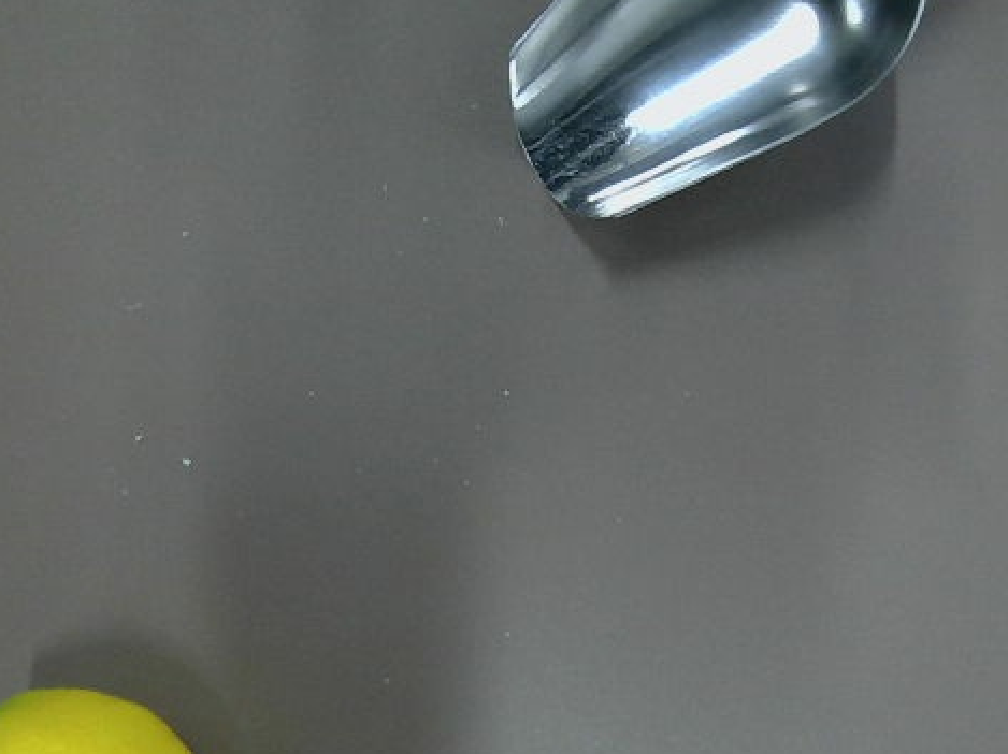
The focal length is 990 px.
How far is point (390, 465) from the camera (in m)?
0.356
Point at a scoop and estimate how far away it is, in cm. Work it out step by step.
Position in the image: (680, 59)
Edge pixels: (510, 79), (880, 79)
Apparent size = 880 - 510 = 370 px
Actual size ≈ 12.4 cm
Depth = focal length * actual size / apparent size = 990 * 12.4 / 370 = 33.2 cm
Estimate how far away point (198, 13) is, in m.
0.362
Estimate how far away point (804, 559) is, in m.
0.352
